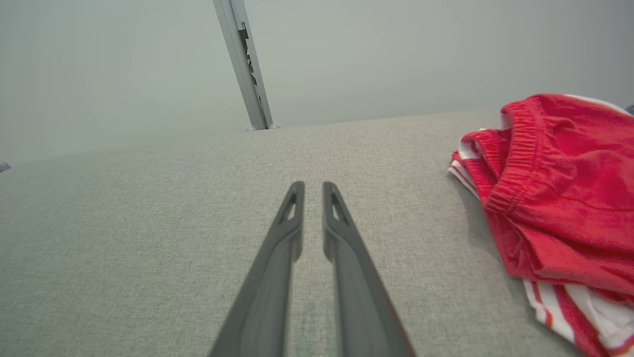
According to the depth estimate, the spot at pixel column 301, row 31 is 22.0in from the camera.
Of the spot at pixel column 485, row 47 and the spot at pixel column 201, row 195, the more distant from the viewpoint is the spot at pixel column 485, row 47.
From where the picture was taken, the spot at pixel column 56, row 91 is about 25.6in away.
